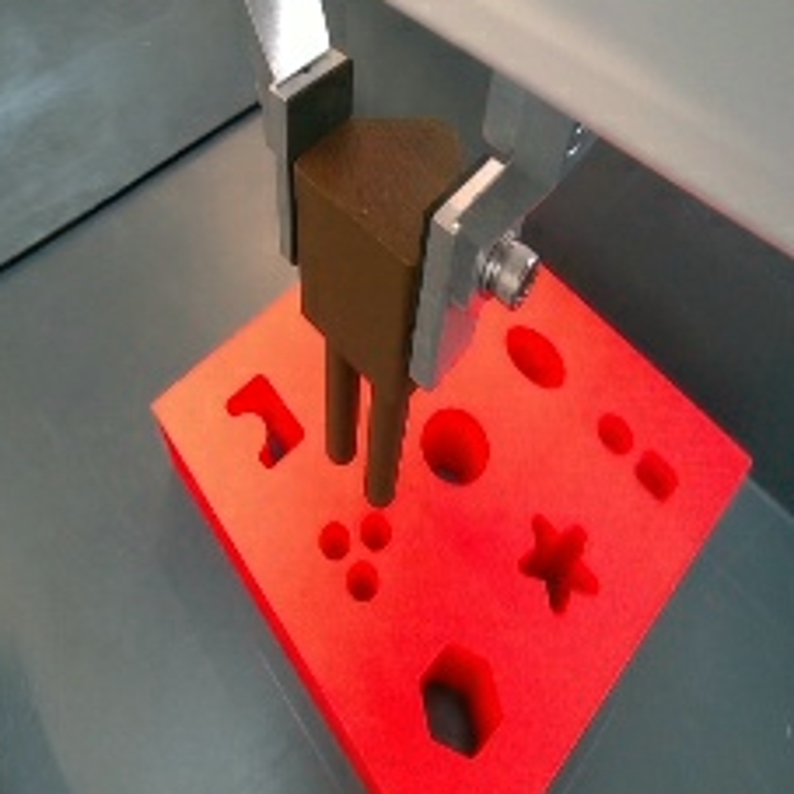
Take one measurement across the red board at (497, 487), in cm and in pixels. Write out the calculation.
Real size ≈ 23.1 cm
Opposite edges: (292, 652), (650, 366)
Apparent size = √((650 - 292)² + (652 - 366)²) = 458 px
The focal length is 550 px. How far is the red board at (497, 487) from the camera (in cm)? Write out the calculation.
Distance from the camera = focal length × real size / apparent size = 550 × 23.1 / 458 = 27.7 cm
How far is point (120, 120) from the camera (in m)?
0.436
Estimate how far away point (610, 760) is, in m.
0.270
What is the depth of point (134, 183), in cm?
44.6
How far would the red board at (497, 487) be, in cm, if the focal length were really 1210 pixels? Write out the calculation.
Distance from the camera = focal length × real size / apparent size = 1210 × 23.1 / 458 = 61.0 cm
